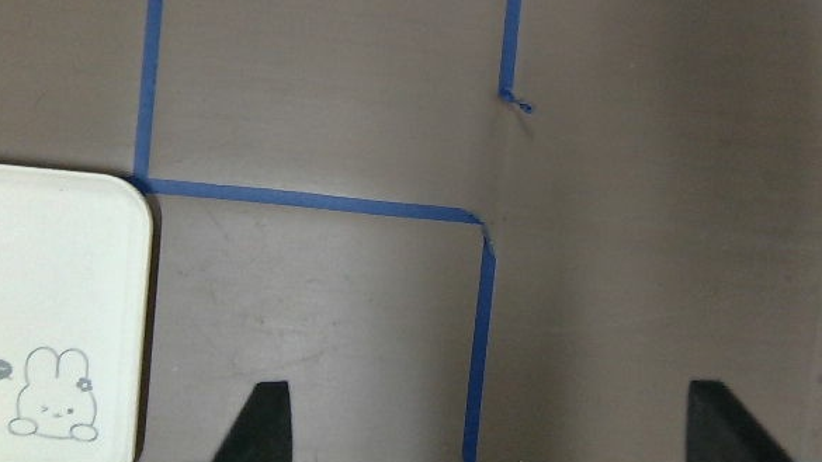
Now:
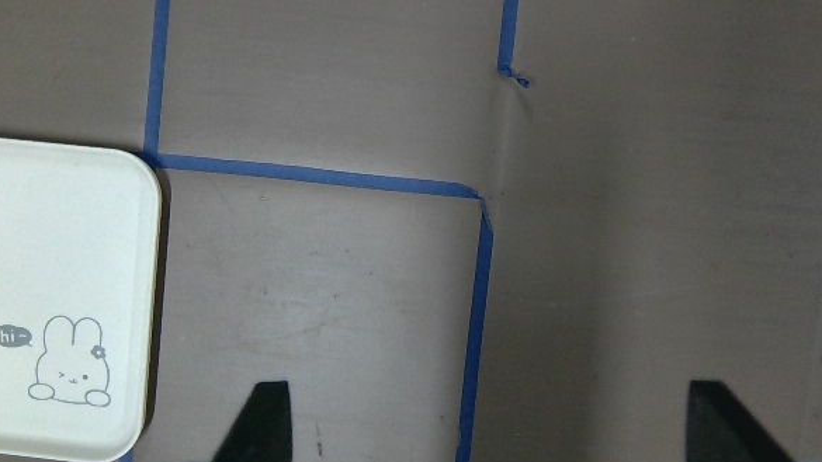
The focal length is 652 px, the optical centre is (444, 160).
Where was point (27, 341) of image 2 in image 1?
[7, 375]
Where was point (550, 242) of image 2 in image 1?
[551, 267]
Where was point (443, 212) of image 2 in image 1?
[444, 237]
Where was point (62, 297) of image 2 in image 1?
[47, 328]
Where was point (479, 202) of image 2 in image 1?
[481, 228]
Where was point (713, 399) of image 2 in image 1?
on the gripper
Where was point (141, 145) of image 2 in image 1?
[130, 169]
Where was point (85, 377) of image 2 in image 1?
[69, 410]
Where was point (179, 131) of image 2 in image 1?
[170, 155]
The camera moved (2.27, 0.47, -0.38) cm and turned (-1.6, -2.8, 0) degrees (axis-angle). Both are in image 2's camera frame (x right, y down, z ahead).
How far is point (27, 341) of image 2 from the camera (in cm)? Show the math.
In image 1: (7, 375)
Lens distortion: small
Without the rotation = (7, 375) rotated by (1.6, 2.8, 0) degrees = (55, 349)
Shift in x = 55 - 27 = 28 px
Pixels from centre = 55 - 444 = -389 px
Depth = (focal length × move right - pixels from centre × move ahead) / shift = (652 × 2.27 - (-389) × (-0.38)) / 28 = (1480.04 - 147.82) / 28 = 1332.22 / 28 = 47.6 cm
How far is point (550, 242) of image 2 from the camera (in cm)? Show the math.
In image 1: (551, 267)
Lens distortion: small
Without the rotation = (551, 267) rotated by (1.6, 2.8, 0) degrees = (583, 249)
Shift in x = 583 - 550 = 33 px
Pixels from centre = 583 - 444 = 139 px
Depth = (focal length × move right - pixels from centre × move ahead) / shift = (652 × 2.27 - 139 × (-0.38)) / 33 = (1480.04 - (-52.82)) / 33 = 1532.86 / 33 = 46.5 cm
